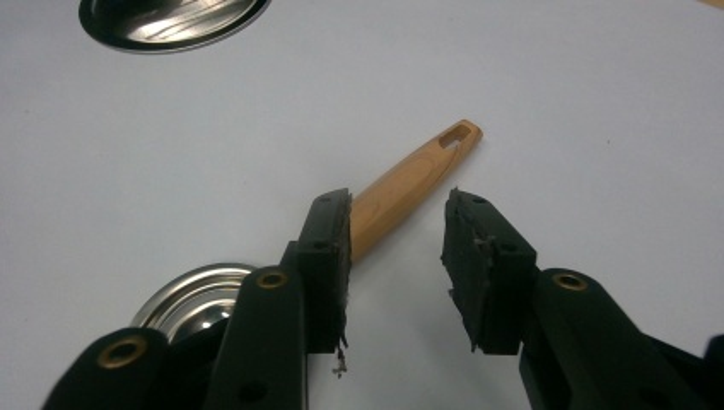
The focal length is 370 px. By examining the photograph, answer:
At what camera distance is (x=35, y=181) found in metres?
0.20

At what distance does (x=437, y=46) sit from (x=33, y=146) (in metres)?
0.26

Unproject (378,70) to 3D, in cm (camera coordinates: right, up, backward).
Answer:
(1.1, 8.8, -24.1)

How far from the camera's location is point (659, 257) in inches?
6.80

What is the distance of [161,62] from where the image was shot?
0.815 ft

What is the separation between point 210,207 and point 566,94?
219 mm

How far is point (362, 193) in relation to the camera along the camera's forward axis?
0.17 metres

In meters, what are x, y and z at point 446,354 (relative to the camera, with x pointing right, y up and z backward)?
(0.035, -0.061, -0.152)

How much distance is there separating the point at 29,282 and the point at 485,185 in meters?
0.23

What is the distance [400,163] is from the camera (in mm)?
186

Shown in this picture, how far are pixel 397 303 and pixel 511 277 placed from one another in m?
0.09

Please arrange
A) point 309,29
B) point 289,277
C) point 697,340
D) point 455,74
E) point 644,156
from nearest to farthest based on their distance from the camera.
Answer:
point 289,277 < point 697,340 < point 644,156 < point 455,74 < point 309,29

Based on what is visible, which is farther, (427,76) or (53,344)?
(427,76)

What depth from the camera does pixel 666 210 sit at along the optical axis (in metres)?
0.18

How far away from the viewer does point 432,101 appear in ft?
0.74

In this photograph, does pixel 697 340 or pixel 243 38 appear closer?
pixel 697 340

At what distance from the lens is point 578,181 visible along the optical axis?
0.20 m

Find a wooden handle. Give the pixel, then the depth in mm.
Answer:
[410, 176], 177 mm
